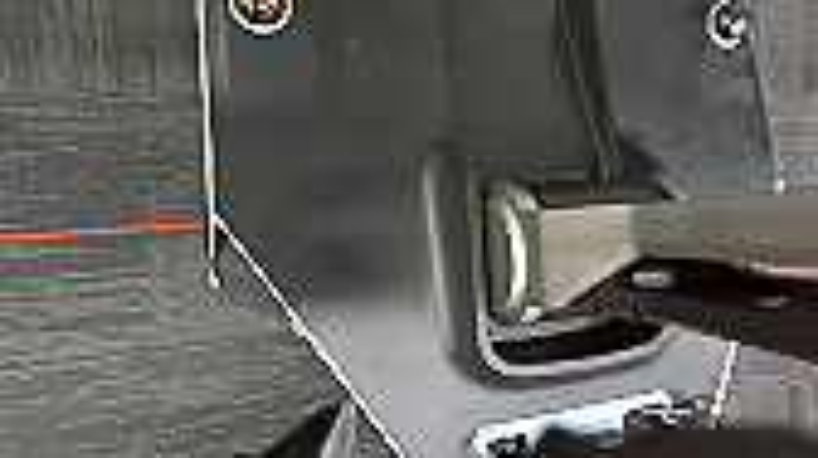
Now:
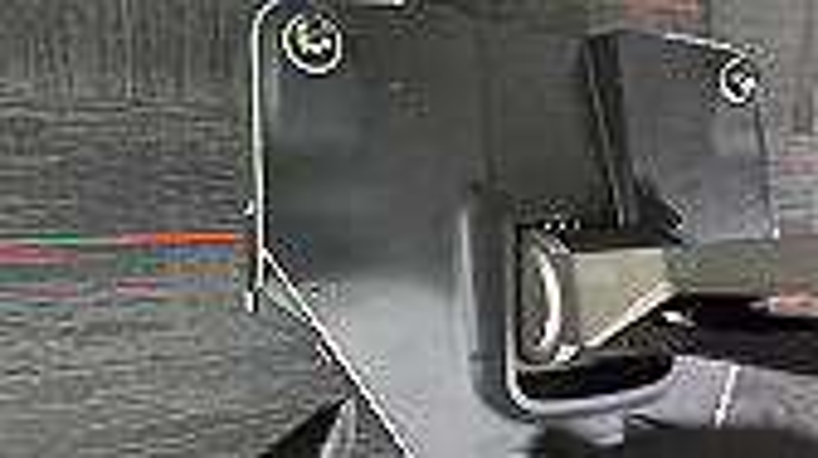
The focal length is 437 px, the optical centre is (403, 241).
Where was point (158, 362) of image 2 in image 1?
[144, 354]
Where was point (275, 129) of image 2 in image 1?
[223, 92]
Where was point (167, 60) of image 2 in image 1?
[140, 50]
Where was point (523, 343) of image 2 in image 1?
[493, 302]
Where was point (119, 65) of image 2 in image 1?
[91, 57]
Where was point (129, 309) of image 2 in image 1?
[112, 301]
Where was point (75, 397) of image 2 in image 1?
[62, 391]
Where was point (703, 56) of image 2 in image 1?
[688, 0]
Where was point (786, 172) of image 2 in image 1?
[799, 133]
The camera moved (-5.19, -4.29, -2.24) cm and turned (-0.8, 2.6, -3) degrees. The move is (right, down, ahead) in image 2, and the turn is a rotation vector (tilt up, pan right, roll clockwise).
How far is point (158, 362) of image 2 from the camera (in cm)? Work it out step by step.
Match in image 1: (144, 354)
Lens distortion: small
With the camera's turn undone = (144, 354) rotated by (0.8, -2.6, 3) degrees = (112, 336)
Disparity in x = 112 - 158 = -46 px
Pixels from centre = 112 - 403 = -291 px
Depth = (focal length · move right - pixels from centre · move ahead) / disparity = (437 · (-5.19) - (-291) · (-2.24)) / (-46) = (-2268.03 - 651.84) / (-46) = -2919.87 / (-46) = 63.5 cm
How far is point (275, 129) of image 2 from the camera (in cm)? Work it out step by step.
Match in image 1: (223, 92)
Lens distortion: small
With the camera's turn undone = (223, 92) rotated by (0.8, -2.6, 3) degrees = (207, 72)
Disparity in x = 207 - 275 = -68 px
Pixels from centre = 207 - 403 = -196 px
Depth = (focal length · move right - pixels from centre · move ahead) / disparity = (437 · (-5.19) - (-196) · (-2.24)) / (-68) = (-2268.03 - 439.04) / (-68) = -2707.07 / (-68) = 39.8 cm
